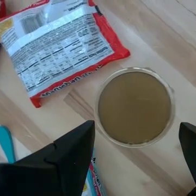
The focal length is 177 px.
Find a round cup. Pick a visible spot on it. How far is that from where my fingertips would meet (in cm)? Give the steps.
Where the fingertips would meet: pixel (138, 128), depth ≈ 10.9 cm
Round cup: pixel (135, 107), depth ≈ 12.5 cm
Forward = object depth − fingertip depth = 12.5 − 10.9 = 1.6 cm
Right of the fingertips ≈ -0.1 cm
Down from the fingertips ≈ -1.3 cm
Distance = √(forward² + right² + down²) = √(1.6² + (-0.1)² + (-1.3)²) = 2.1 cm
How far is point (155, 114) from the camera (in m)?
0.125
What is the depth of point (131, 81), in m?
0.124
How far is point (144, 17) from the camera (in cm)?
22.6
